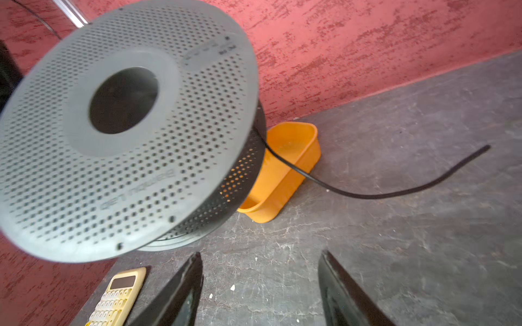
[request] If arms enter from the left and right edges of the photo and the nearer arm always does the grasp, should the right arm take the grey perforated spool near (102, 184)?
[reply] no
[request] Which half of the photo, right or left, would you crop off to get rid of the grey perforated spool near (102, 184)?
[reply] left
